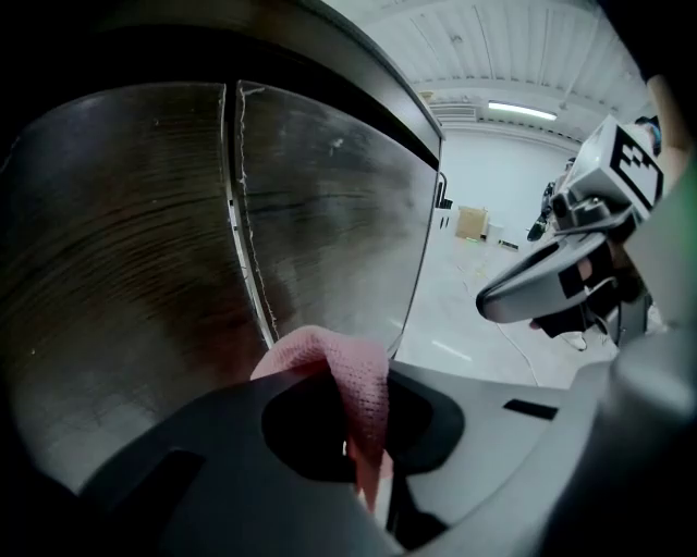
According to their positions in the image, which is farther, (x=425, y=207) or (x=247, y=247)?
(x=425, y=207)

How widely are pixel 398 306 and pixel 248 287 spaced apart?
32.7 centimetres

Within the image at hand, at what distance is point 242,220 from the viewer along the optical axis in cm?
7.6

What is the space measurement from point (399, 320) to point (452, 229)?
166.6cm

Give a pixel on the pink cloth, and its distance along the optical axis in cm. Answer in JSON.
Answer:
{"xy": [346, 374], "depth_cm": 7.1}

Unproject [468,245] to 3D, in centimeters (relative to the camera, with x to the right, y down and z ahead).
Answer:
(210.5, -59.6, 256.8)

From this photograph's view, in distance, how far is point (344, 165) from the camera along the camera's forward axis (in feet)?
0.378

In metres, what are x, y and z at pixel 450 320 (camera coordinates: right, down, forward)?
(0.597, 0.255, 0.894)

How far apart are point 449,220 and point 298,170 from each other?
1664 mm

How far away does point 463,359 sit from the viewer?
0.655m

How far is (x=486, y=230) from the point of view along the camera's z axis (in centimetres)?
303.5

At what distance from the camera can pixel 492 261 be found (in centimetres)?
190.9

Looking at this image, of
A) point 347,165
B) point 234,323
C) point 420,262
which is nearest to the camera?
point 234,323

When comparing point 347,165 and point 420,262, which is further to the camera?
point 420,262

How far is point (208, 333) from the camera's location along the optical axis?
0.252 feet

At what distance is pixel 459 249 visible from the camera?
2267 mm

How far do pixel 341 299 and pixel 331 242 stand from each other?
0.068m

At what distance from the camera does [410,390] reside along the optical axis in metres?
0.060
